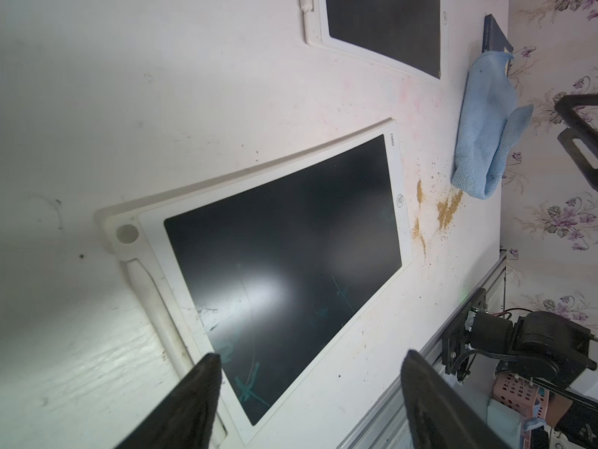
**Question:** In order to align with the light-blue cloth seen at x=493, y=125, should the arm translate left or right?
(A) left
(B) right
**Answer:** B

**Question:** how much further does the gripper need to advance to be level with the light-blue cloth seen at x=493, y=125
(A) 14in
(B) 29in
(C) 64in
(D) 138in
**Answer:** A

